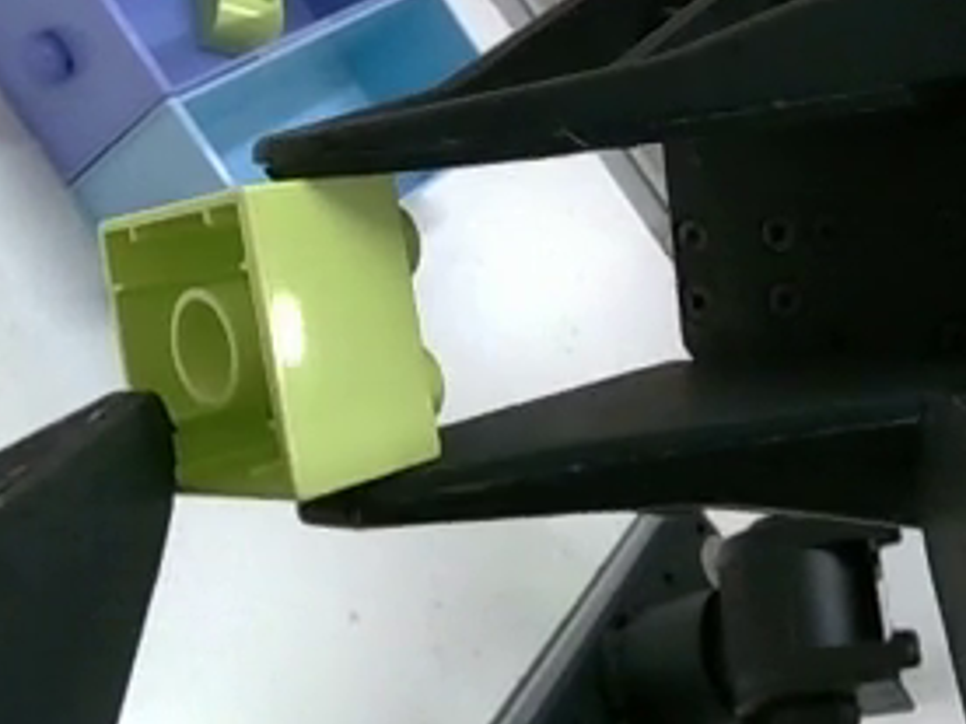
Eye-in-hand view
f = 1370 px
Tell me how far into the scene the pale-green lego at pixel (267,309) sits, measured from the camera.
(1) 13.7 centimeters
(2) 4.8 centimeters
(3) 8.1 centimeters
(1) 13.7 centimeters
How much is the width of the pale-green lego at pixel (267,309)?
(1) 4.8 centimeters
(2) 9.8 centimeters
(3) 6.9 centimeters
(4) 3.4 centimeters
(4) 3.4 centimeters
